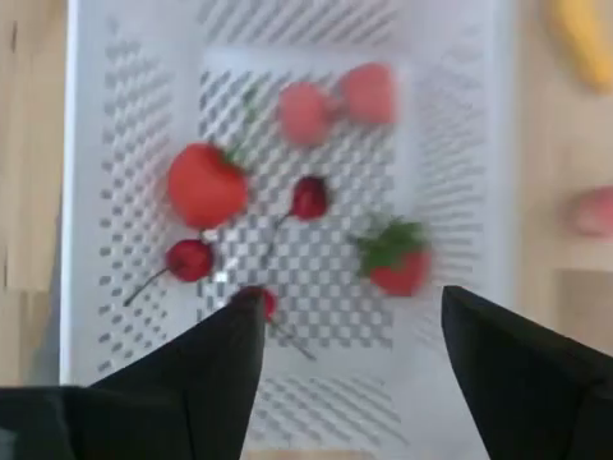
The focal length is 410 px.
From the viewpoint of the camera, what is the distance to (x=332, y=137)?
22.2cm

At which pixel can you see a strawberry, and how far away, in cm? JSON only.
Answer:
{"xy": [396, 260], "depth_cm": 19.1}

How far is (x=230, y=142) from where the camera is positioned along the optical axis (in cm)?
22.3

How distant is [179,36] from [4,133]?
11.6 cm

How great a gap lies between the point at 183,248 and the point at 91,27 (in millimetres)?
100

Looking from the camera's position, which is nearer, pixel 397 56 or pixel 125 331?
pixel 125 331

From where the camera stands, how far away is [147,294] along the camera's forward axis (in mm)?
195

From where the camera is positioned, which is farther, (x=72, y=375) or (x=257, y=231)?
(x=257, y=231)

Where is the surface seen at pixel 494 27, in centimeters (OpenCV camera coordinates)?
(6.7, -7.2, 14.5)

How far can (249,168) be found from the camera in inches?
8.75

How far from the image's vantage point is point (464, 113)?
0.16 metres

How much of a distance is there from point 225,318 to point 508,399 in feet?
0.18

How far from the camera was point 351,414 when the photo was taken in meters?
0.17

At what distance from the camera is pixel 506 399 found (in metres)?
0.07

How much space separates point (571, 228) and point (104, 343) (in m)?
0.24

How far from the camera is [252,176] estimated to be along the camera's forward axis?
0.728 feet

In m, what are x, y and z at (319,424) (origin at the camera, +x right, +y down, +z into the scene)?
(0.005, 0.079, 0.167)

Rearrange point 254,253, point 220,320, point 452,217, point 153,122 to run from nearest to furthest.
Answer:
1. point 220,320
2. point 452,217
3. point 153,122
4. point 254,253
